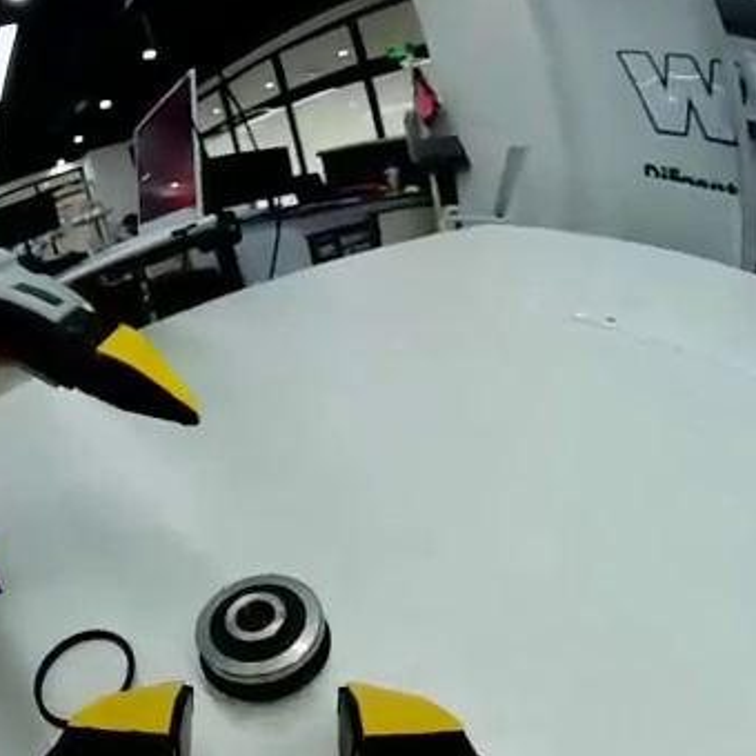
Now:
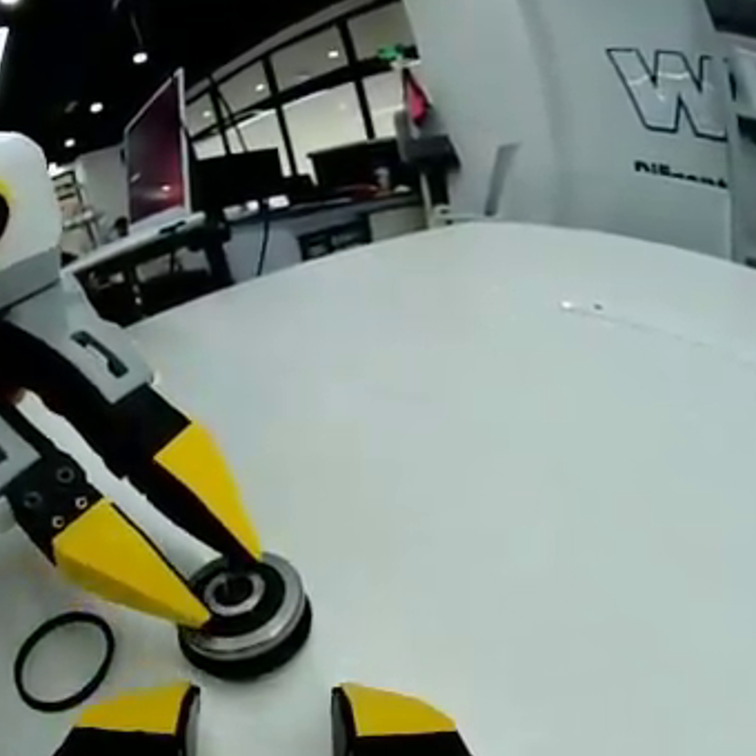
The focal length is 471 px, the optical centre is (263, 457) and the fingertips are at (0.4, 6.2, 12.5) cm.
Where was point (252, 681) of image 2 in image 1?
[271, 703]
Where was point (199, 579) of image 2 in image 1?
[220, 601]
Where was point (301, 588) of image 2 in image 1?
[321, 612]
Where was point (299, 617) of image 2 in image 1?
[319, 642]
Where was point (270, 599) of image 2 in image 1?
[291, 625]
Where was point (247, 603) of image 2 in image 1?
[269, 629]
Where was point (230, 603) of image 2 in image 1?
[251, 629]
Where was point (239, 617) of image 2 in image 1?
[260, 642]
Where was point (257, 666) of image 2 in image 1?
[277, 690]
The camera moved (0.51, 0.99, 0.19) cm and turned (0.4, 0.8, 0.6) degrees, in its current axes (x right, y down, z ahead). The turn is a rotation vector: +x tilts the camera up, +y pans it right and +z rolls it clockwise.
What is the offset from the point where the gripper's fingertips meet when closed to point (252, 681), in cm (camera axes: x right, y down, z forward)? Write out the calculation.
Match in image 1: (271, 703)
Lens distortion: too large to triangulate
Estimated depth ≈ 13.5 cm
Right of the camera ≈ -0.4 cm
Down from the camera ≈ 7.0 cm
Offset = (right, down, depth) − fingertips = (-0.4, 7.0, 13.5) − (0.4, 6.2, 12.5) = (-0.8, 0.8, 1.0) cm
Is that point where the fingertips would close? maybe
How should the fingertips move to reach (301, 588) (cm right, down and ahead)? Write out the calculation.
Match in image 1: (321, 612)
Lens distortion: too large to triangulate
Estimated depth ≈ 14.2 cm
Right of the camera ≈ 1.2 cm
Down from the camera ≈ 4.1 cm
Offset = (right, down, depth) − fingertips = (1.2, 4.1, 14.2) − (0.4, 6.2, 12.5) = (0.8, -2.1, 1.7) cm
Is that point where the fingertips would close? no
